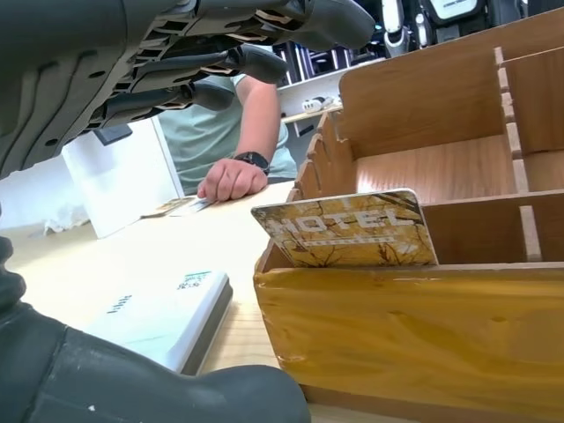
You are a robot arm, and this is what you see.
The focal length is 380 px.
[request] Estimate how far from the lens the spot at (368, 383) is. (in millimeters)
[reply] 149 millimeters
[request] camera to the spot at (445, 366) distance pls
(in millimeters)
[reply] 132 millimeters
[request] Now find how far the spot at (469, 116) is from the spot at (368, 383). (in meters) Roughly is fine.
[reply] 0.17 meters
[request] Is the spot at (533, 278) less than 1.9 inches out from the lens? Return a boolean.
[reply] false
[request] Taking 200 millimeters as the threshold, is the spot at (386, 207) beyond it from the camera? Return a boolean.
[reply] false
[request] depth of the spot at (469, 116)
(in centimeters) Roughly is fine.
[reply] 23 centimeters
